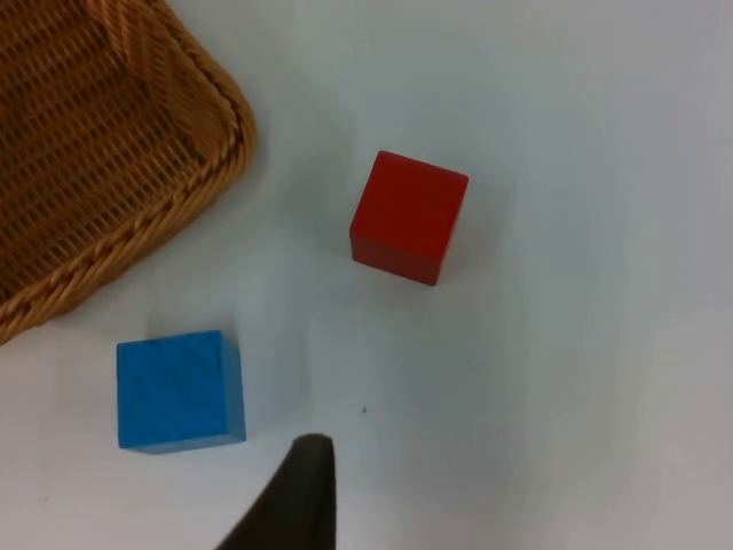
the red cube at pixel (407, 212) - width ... 0.049 m.
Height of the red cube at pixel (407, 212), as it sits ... 0.050 m.
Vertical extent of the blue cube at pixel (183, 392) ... 0.051 m.
